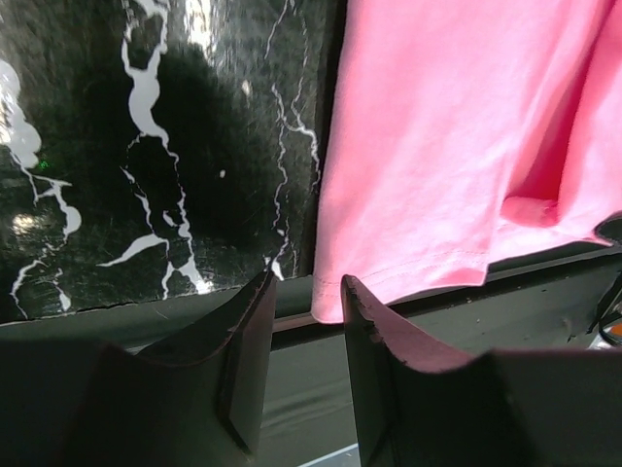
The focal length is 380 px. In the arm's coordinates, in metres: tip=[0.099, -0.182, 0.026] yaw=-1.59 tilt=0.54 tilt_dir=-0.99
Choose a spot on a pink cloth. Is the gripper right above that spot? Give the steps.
Pink cloth: at (476, 145)
Where the gripper would land: (286, 257)
Offset right in the picture ≈ 0.089 m
Offset up in the picture ≈ 0.041 m
Picture right, in the arm's axes = (cos(yaw), sin(yaw)) = (cos(-1.59), sin(-1.59)) = (-0.019, -1.000)
Picture up, in the arm's axes = (-sin(yaw), cos(yaw)) = (1.000, -0.019)
Move = offset right * picture right + offset up * picture up = 0.089 * (-0.019, -1.000) + 0.041 * (1.000, -0.019) = (0.039, -0.090) m
Goal = tip + move = (0.099, -0.182) + (0.039, -0.090) = (0.138, -0.272) m
Distance to move = sqrt(0.039^2 + (-0.090)^2) = 0.098 m
Lined up (within 0.02 m)? 0.098 >= 0.02, so no
